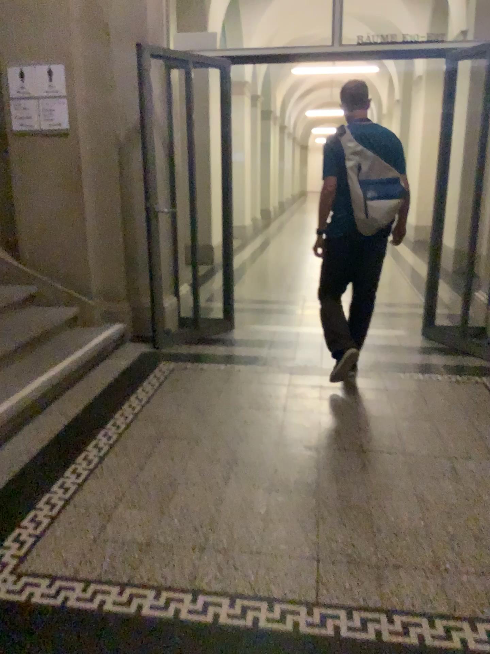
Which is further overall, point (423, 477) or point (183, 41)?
point (183, 41)

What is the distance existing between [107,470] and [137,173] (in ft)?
8.43

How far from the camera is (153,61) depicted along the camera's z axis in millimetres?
4102

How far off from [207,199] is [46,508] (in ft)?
9.94

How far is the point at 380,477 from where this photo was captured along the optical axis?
2.37m

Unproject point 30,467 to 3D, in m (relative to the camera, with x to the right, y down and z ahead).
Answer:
(-0.96, 0.66, 2.47)

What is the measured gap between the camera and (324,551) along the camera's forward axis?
191 cm

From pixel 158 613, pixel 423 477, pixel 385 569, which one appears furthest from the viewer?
pixel 423 477

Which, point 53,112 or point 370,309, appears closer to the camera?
point 370,309

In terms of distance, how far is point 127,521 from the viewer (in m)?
2.07

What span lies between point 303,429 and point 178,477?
0.75 metres

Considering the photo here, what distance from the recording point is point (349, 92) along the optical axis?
3133mm

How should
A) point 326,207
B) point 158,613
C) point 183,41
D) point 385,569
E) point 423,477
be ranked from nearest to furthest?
point 158,613 → point 385,569 → point 423,477 → point 326,207 → point 183,41

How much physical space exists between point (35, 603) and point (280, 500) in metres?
0.96

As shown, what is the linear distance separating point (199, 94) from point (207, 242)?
1181mm

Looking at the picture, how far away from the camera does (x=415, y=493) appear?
88.8 inches

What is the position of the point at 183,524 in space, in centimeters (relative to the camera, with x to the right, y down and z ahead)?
(-23, 77, 206)

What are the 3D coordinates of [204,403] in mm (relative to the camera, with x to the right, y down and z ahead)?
(-227, 478, 3131)

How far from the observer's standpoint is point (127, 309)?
175 inches

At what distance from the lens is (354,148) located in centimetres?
314

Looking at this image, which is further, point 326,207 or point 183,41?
point 183,41

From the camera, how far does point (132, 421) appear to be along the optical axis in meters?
2.92

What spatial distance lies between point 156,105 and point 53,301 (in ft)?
5.54
